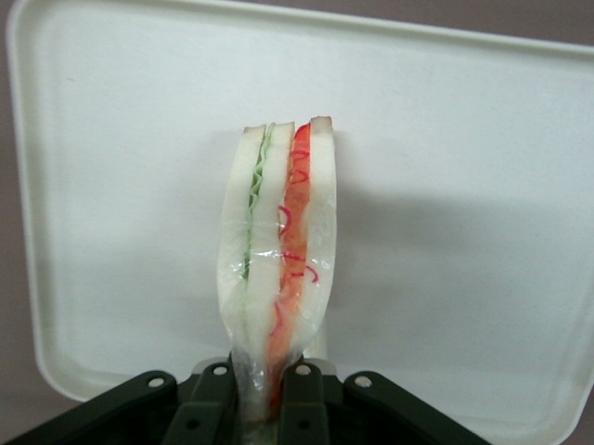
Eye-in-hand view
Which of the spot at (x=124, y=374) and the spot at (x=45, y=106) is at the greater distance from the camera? The spot at (x=124, y=374)
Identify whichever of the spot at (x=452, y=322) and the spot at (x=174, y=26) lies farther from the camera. The spot at (x=452, y=322)
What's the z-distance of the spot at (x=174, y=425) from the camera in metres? 0.086 m
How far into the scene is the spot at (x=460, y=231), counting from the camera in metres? 0.226 m
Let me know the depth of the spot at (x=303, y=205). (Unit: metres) 0.143 m
